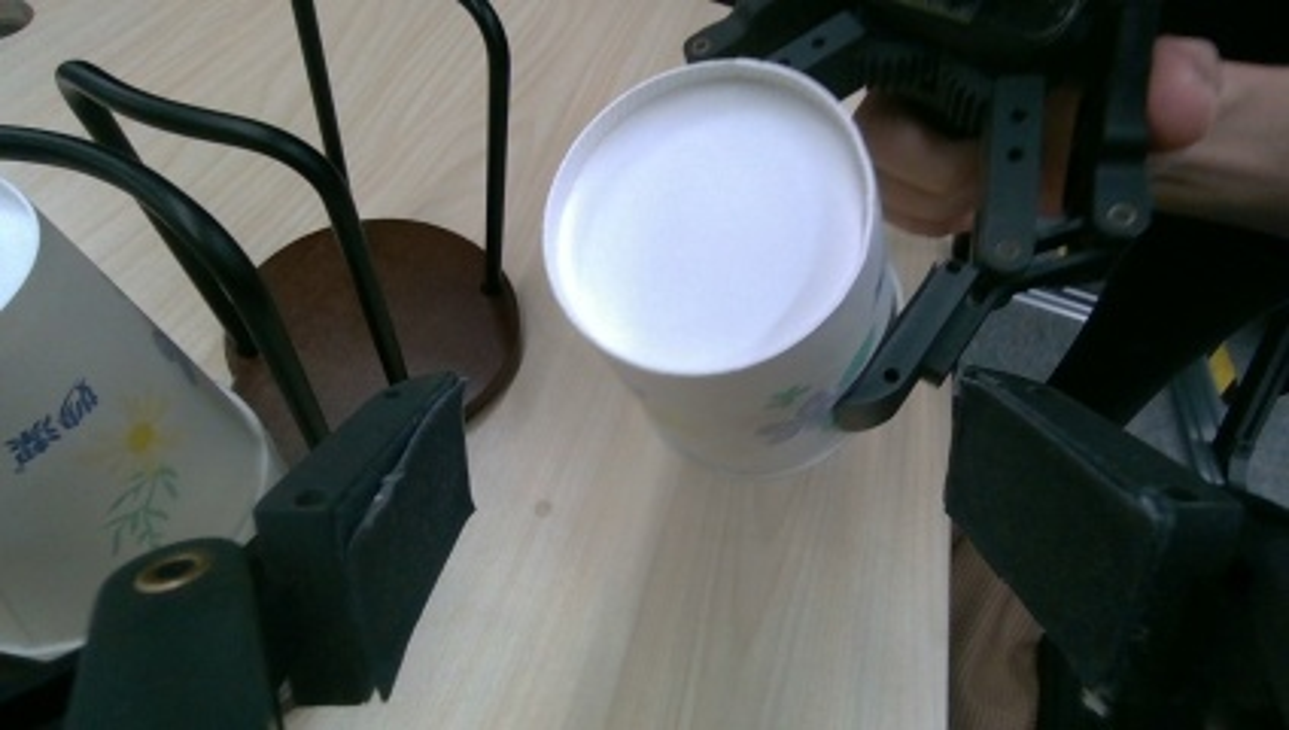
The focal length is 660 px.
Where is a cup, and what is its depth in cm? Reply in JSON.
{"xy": [728, 284], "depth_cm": 10.4}
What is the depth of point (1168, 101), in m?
0.134
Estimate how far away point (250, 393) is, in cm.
22.8
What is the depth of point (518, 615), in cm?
21.2
